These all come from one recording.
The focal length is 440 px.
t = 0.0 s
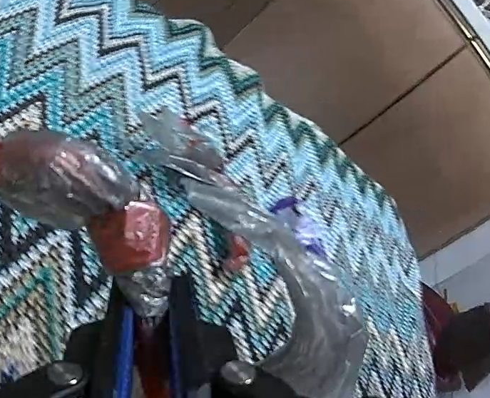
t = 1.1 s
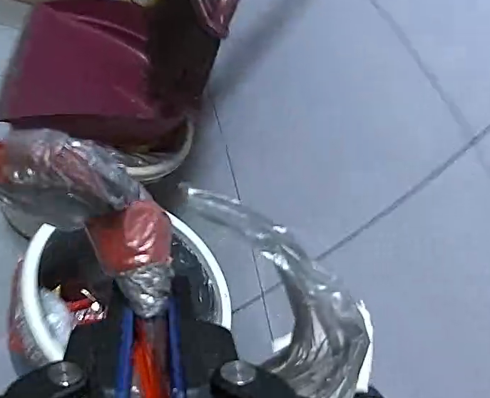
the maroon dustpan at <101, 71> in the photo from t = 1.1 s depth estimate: 54.9 centimeters.
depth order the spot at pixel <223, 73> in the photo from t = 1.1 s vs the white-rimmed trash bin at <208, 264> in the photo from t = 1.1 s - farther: The spot at pixel <223, 73> in the photo from t = 1.1 s.
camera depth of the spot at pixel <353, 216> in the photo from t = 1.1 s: 43.9 centimeters.
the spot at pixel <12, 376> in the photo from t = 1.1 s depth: 54.4 centimeters.
